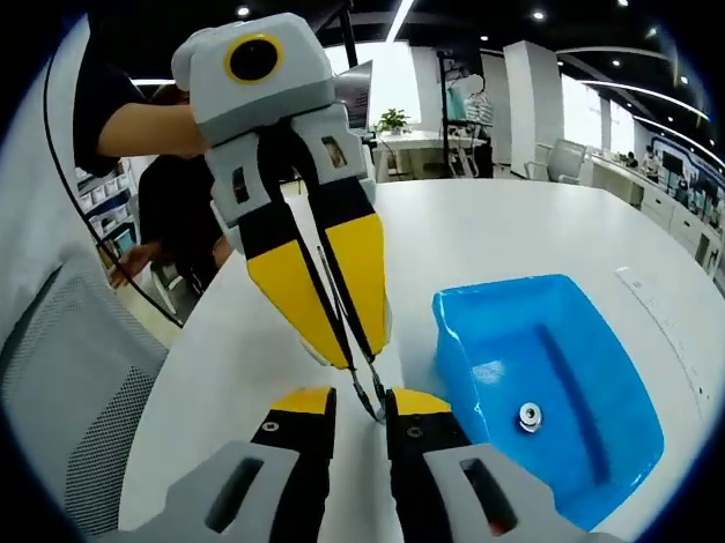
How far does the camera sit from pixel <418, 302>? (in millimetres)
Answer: 222
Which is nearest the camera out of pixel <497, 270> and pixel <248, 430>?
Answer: pixel <248, 430>
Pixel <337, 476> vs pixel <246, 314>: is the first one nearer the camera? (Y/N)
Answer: Y
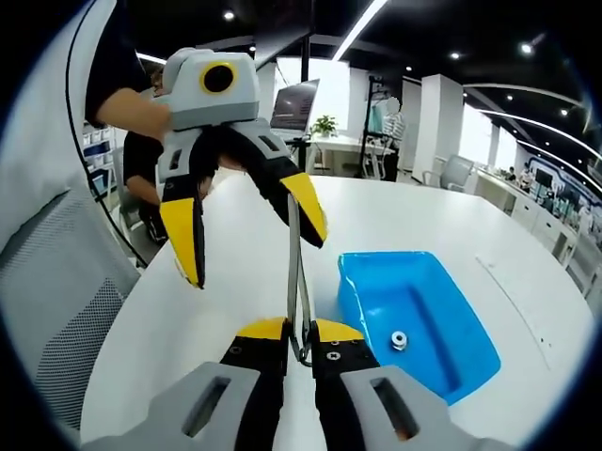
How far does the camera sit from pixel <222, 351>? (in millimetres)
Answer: 144
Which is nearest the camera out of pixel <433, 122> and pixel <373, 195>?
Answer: pixel <373, 195>
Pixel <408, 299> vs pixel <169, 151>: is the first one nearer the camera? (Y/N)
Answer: N
